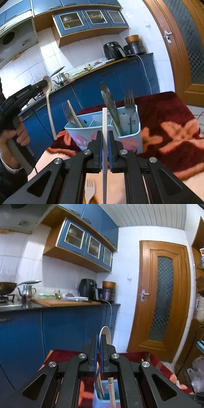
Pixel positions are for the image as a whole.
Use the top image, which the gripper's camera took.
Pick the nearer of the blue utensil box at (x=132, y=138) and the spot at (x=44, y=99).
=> The blue utensil box at (x=132, y=138)
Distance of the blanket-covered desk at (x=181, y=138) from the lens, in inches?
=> 6.8in
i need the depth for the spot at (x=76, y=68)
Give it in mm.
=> 1235mm
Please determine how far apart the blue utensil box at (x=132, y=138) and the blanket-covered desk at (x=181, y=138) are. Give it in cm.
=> 14.8cm
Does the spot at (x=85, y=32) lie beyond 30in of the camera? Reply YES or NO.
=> YES
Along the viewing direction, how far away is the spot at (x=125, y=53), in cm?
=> 128.9cm
